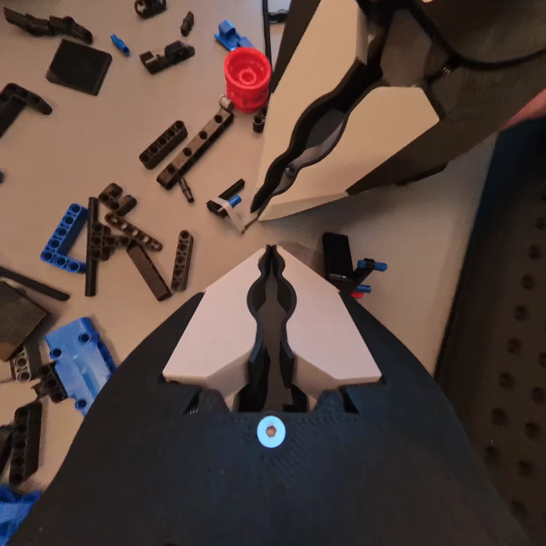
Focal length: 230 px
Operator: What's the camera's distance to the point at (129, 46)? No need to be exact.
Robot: 16 centimeters
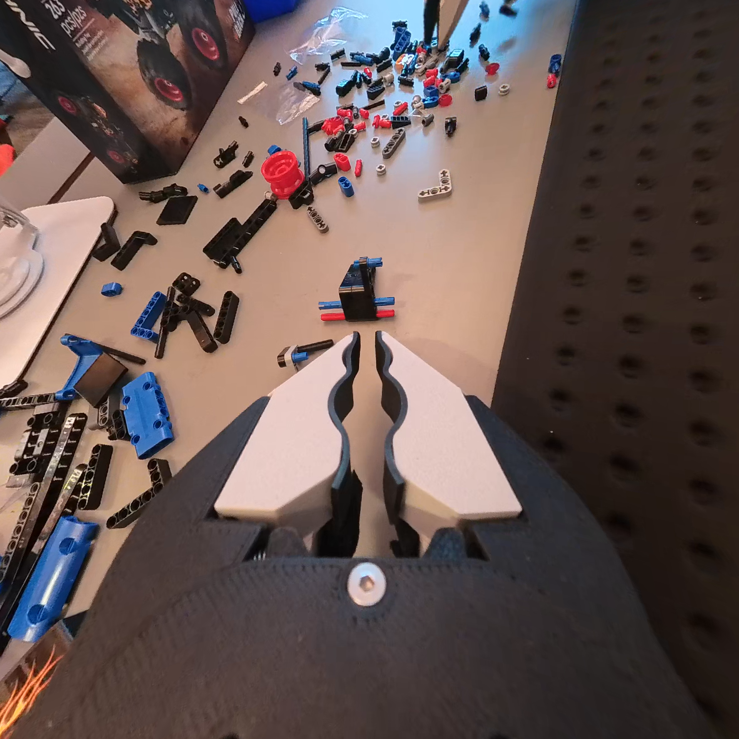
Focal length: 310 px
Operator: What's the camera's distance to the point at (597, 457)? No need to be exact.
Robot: 12 centimeters
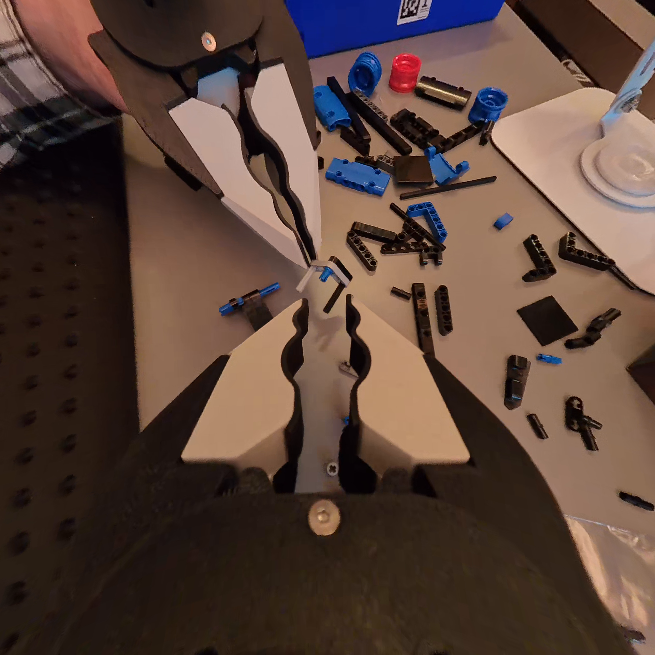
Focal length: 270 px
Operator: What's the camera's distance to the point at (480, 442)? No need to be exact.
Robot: 7 centimeters
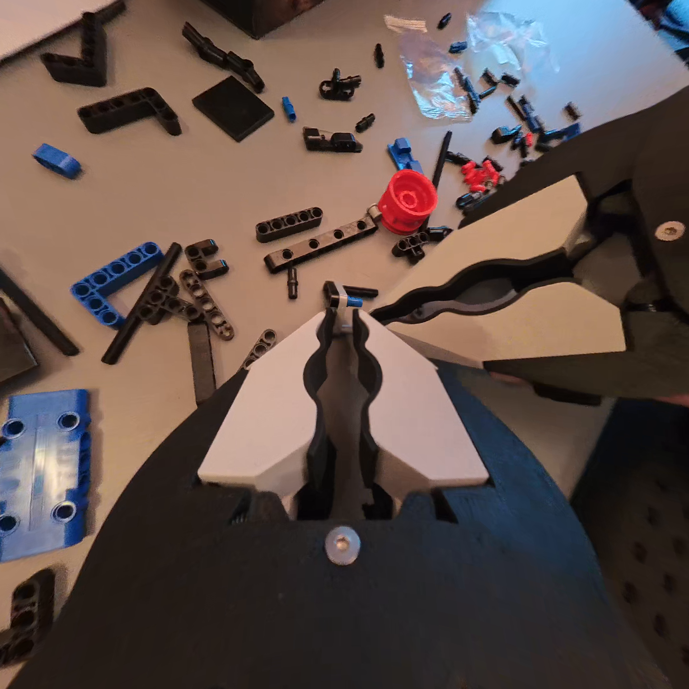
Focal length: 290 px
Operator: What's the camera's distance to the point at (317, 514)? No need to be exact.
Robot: 13 centimeters
